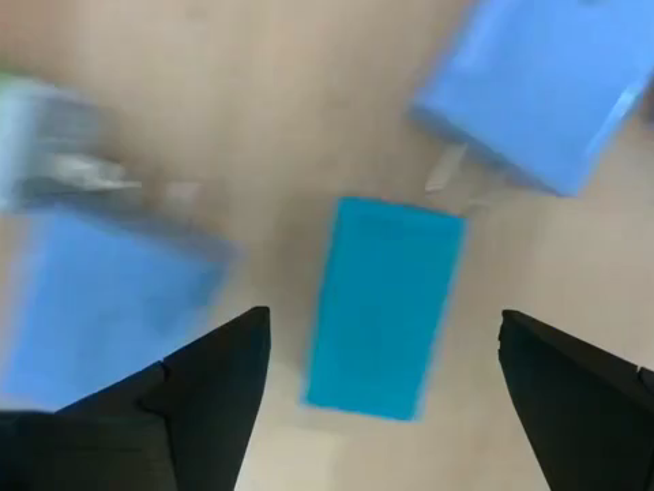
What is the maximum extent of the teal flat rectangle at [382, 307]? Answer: 59 mm
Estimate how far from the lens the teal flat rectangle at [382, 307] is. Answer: 119 mm
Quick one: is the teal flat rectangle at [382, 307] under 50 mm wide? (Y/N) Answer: Y
